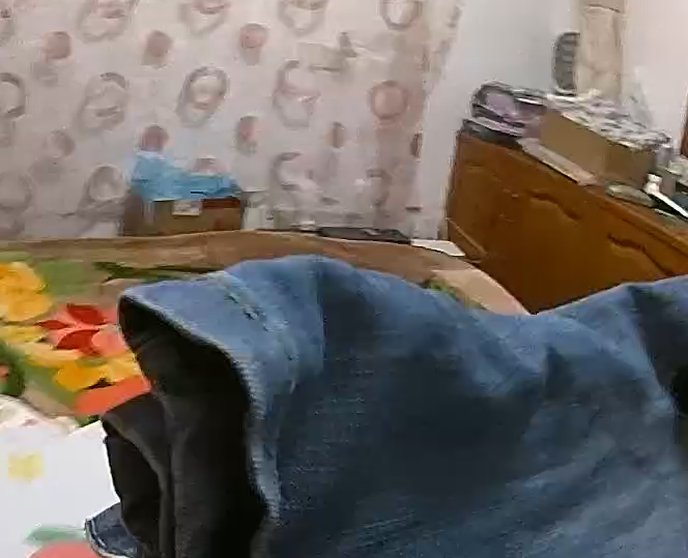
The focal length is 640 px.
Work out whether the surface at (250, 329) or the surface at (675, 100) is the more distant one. The surface at (675, 100).
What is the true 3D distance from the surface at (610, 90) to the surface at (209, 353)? 2.21 metres.
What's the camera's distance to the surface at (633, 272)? 1.64 metres.
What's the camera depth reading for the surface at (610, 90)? 1.98 metres.
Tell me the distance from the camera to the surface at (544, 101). 1.97 metres.
